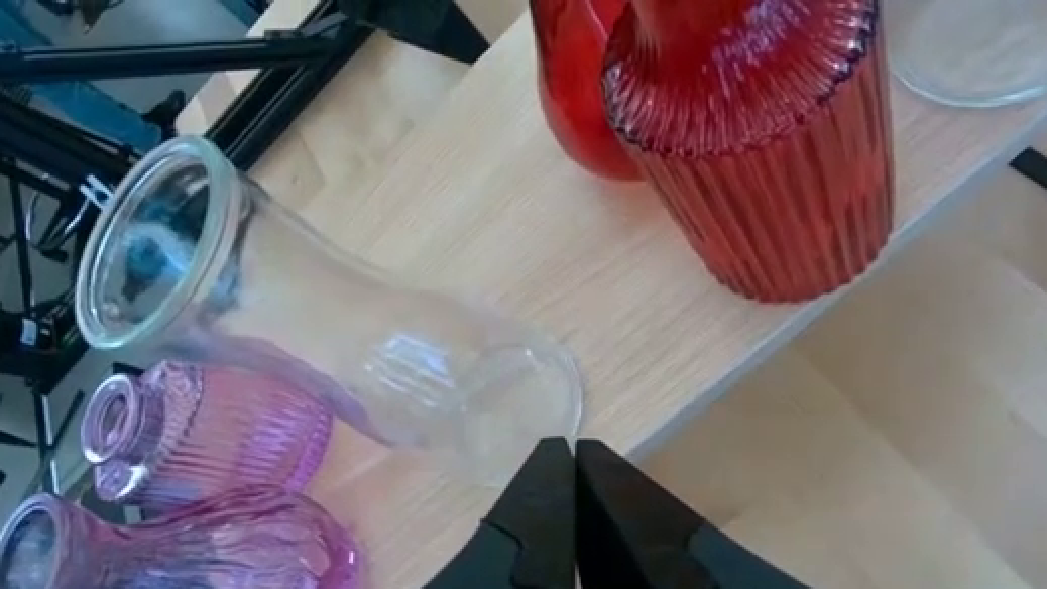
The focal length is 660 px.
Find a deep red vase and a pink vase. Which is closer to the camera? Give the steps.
Deep red vase: pixel (743, 79), depth ≈ 12.4 cm
Pink vase: pixel (249, 553), depth ≈ 21.3 cm
Compare the depths: 12.4 < 21.3
Answer: deep red vase
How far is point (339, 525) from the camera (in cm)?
25.4
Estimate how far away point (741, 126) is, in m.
0.128
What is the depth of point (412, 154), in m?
0.319
